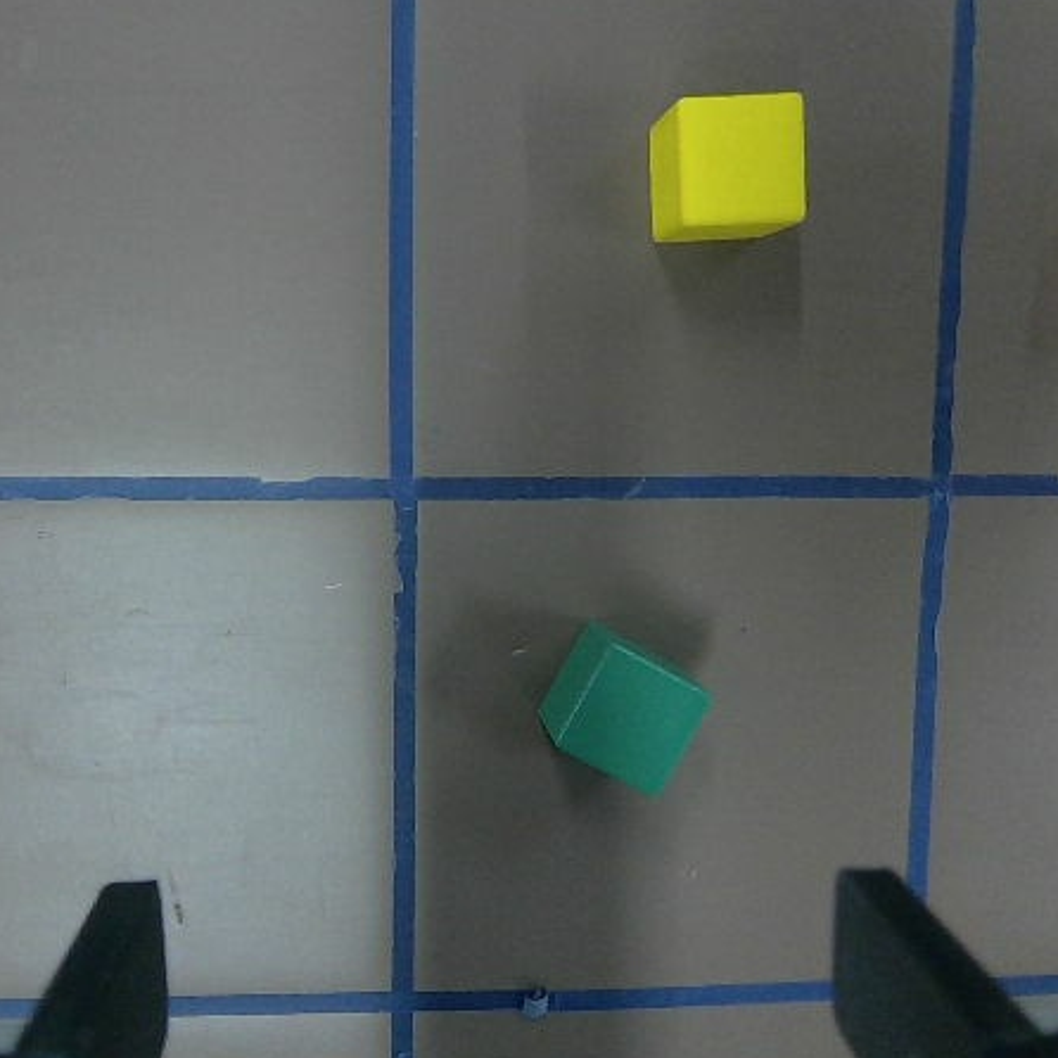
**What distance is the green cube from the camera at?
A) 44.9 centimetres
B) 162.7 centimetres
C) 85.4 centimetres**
A

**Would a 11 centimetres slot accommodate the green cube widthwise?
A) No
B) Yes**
B

